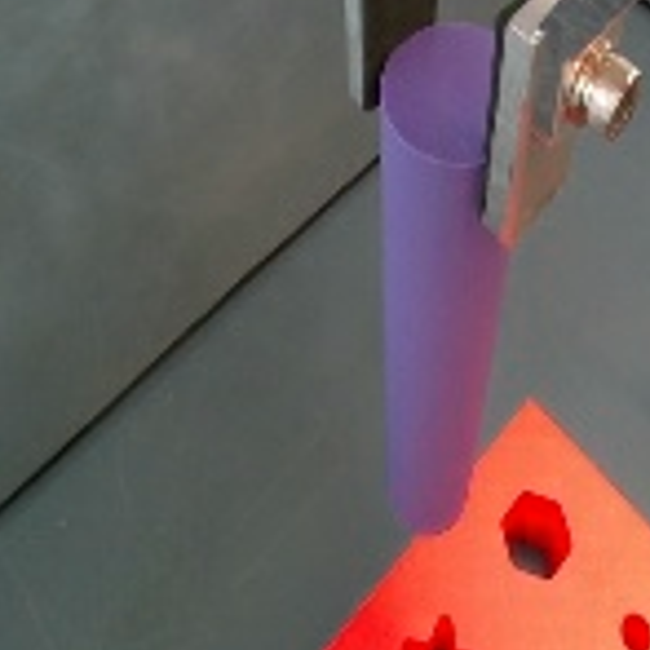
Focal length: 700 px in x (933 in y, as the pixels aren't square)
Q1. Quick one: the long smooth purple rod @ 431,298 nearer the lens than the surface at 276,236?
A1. Yes.

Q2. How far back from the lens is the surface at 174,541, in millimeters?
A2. Approximately 412 millimeters.

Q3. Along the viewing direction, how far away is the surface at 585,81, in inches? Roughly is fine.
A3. Approximately 4 inches.

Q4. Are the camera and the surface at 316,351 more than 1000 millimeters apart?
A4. No.

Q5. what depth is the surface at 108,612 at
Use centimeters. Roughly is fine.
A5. Approximately 40 centimeters.

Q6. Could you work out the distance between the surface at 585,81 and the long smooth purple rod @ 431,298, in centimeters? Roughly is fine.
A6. Approximately 7 centimeters.

